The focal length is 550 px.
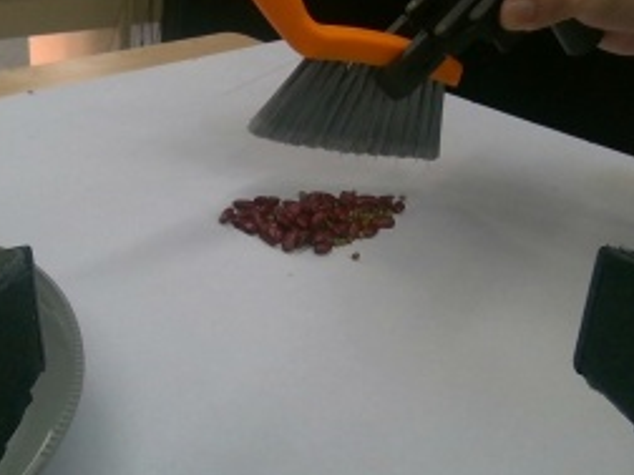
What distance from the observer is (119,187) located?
0.338m

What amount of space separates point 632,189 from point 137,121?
436 mm

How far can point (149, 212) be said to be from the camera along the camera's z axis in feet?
1.056

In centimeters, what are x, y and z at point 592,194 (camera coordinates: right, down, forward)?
(23.0, -3.6, 49.2)

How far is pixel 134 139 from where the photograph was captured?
39.8 centimetres

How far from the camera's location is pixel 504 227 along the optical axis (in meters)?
0.406

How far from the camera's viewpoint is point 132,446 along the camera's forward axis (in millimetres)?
192

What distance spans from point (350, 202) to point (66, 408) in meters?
0.248

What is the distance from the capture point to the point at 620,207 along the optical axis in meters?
0.479

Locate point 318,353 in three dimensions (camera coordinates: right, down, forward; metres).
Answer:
(0.000, 0.054, 0.256)

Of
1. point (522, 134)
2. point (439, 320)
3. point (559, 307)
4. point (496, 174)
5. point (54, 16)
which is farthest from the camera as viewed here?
point (54, 16)

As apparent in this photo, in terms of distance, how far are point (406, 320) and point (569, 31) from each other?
0.218 meters

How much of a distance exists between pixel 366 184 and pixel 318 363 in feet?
0.635

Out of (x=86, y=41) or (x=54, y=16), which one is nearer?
(x=54, y=16)

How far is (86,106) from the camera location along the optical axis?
428mm

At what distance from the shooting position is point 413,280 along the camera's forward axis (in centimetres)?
32.4

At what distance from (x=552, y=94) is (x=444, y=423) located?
2.771 ft

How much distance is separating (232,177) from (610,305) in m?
0.313

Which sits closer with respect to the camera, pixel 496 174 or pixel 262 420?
pixel 262 420

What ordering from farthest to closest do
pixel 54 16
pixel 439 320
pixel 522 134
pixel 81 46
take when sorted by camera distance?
pixel 81 46 → pixel 54 16 → pixel 522 134 → pixel 439 320

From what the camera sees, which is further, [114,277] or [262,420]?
[114,277]

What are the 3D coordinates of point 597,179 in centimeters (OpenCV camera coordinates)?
(25.0, -5.1, 52.4)

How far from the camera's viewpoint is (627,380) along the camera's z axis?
0.087 m
